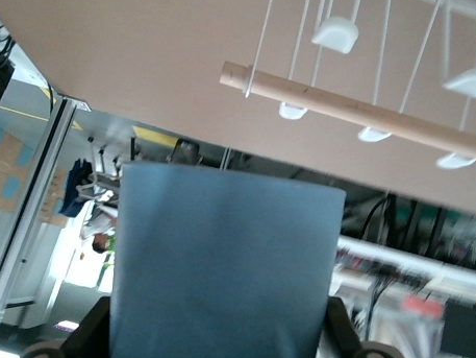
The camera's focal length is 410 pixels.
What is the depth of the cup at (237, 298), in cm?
12.6
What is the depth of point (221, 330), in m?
0.12
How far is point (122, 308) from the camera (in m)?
0.12
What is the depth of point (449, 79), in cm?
22.0
